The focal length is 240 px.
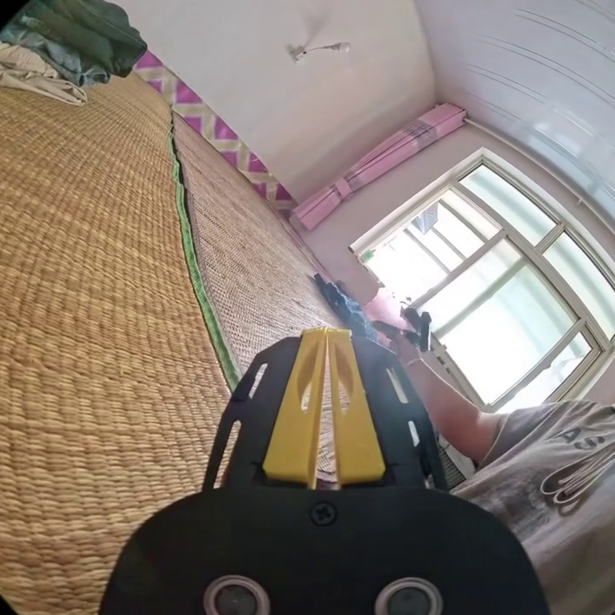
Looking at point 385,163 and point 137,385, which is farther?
point 385,163

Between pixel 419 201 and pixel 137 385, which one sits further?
pixel 419 201

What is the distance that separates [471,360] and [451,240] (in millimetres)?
1245

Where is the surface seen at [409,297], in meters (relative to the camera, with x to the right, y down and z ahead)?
(1.001, -0.115, 2.290)

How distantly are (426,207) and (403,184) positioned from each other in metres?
0.356

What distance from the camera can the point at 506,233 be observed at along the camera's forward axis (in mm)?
1860

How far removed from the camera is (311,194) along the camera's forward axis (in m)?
2.894

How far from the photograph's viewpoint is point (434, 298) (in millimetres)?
2135

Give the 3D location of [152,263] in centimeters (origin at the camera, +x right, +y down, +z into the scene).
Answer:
(-18.3, -5.4, 25.8)

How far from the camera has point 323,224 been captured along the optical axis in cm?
269.6

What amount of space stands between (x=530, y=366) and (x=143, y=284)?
2.605 metres

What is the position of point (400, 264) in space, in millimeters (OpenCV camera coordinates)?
(957, -465, 2434)

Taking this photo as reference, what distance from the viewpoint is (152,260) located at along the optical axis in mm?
261

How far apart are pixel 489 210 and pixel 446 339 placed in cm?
143.3

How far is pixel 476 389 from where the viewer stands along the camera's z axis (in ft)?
5.783

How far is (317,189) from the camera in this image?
9.429ft

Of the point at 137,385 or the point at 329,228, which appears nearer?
the point at 137,385

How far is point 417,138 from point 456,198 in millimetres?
812

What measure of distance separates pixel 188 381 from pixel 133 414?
0.218 feet

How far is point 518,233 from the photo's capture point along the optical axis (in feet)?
5.885

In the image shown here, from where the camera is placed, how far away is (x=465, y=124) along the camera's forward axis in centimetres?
218.2
